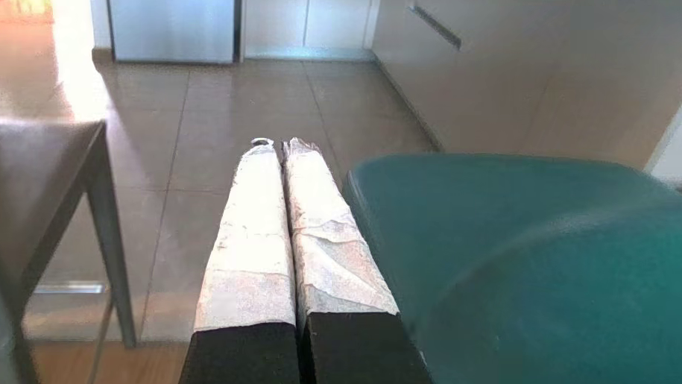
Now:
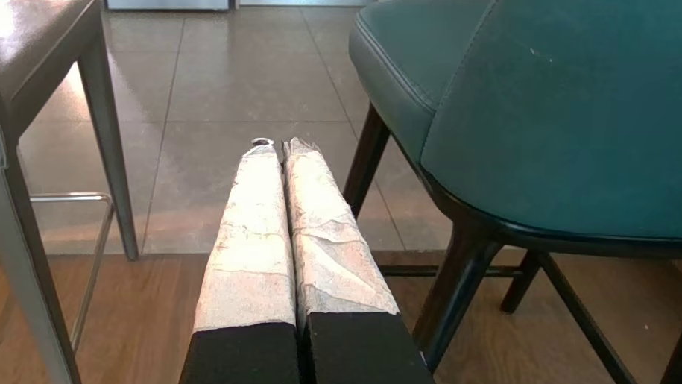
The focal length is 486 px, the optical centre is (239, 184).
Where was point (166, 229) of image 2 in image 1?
[164, 311]
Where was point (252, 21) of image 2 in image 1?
[256, 76]
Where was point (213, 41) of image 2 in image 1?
[217, 98]
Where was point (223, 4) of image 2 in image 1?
[228, 58]
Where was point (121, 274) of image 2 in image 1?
[119, 364]
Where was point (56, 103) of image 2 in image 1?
hidden
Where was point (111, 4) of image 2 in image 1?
[118, 56]
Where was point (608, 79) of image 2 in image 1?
[568, 373]
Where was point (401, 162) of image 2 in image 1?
hidden
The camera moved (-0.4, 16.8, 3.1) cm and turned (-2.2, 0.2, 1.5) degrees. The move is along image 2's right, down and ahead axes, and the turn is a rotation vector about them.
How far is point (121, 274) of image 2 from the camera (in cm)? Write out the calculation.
In image 1: (119, 364)
Lens distortion: small
Without the rotation = (119, 364) rotated by (2.2, -0.2, -1.5) degrees = (123, 346)
Shift in y = 346 - 274 = 72 px
Pixels from centre = 346 - 184 = 162 px
Depth = (focal length * move down - pixels from centre * move ahead) / shift = (486 * 16.8 - 162 * 3.1) / 72 = (8164.8 - 502.2) / 72 = 7662.6 / 72 = 106.4 cm
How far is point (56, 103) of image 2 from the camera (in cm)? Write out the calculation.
In image 1: hidden, so can't triangulate
Estimated depth ≈ 170.8 cm
